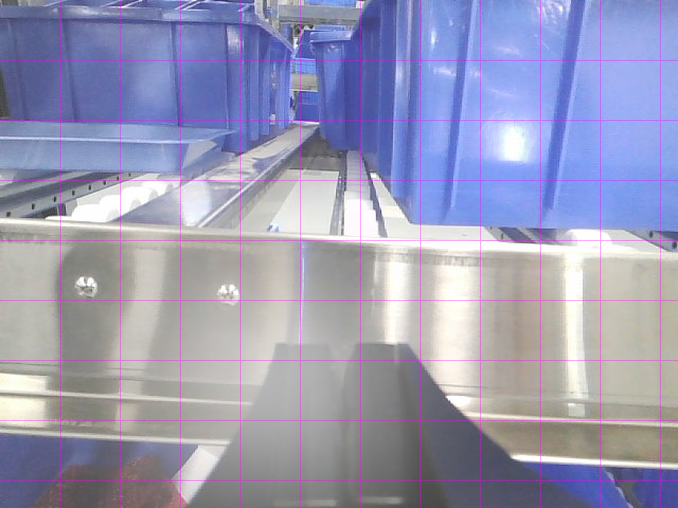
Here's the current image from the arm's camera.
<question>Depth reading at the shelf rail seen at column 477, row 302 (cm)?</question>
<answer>~21.8 cm.</answer>
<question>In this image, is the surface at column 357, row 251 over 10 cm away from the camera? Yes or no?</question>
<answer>Yes.</answer>
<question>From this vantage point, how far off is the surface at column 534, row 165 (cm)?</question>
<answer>~33.8 cm.</answer>
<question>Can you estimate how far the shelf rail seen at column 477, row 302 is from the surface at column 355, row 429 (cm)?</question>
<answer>~14.4 cm.</answer>
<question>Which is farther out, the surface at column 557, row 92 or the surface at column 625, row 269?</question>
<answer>The surface at column 557, row 92.</answer>
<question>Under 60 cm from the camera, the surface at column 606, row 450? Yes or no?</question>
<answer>Yes.</answer>
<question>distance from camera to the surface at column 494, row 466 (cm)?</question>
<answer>~7.0 cm.</answer>
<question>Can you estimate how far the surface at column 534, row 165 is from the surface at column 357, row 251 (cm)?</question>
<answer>~17.9 cm.</answer>
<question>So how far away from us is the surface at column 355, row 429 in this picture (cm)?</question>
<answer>~8.5 cm.</answer>
